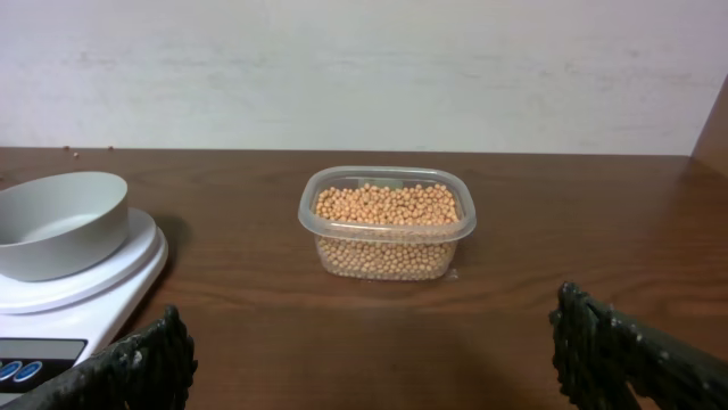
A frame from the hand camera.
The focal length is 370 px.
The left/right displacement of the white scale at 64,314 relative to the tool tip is 23.2 cm to the left.
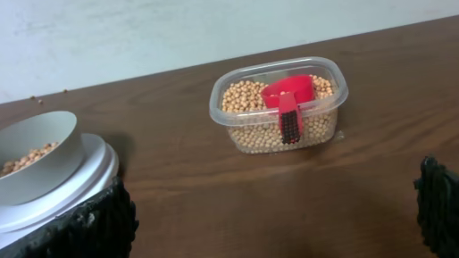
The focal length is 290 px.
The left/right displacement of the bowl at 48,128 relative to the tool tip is 27.8 cm to the left.
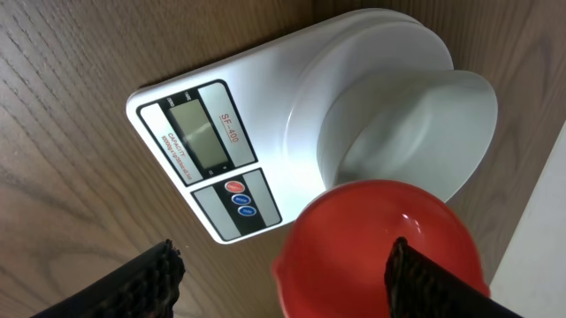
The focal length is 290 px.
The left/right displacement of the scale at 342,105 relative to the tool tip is 3.5 cm to the right.
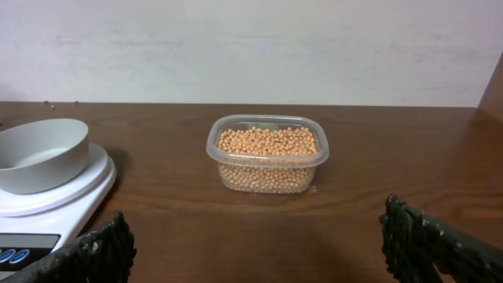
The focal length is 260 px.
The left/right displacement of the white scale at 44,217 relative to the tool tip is 23.3 cm to the left.
